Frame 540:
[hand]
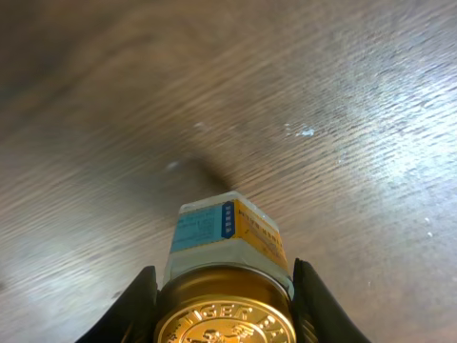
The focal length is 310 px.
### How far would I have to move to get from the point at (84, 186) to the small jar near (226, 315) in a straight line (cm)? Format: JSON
{"answer_cm": 9.2}

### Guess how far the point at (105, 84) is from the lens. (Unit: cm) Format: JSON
{"answer_cm": 11.3}

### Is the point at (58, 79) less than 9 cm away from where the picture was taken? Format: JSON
{"answer": false}

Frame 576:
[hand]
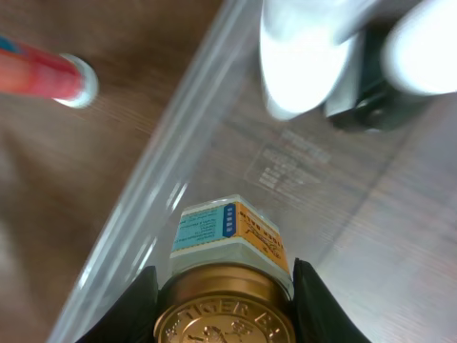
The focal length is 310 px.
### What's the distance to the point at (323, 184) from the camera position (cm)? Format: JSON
{"answer_cm": 21.4}

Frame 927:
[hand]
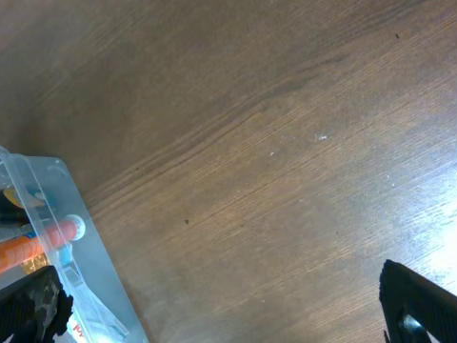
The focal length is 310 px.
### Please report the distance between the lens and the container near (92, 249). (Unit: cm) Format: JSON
{"answer_cm": 37.0}

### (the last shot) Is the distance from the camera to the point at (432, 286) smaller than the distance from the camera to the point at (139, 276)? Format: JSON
{"answer": true}

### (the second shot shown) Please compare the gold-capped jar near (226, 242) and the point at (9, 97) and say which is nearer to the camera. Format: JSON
{"answer": "gold-capped jar near (226, 242)"}

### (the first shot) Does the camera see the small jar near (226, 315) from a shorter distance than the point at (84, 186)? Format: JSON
{"answer": true}

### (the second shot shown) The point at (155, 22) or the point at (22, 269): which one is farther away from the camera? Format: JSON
{"answer": "point at (22, 269)"}

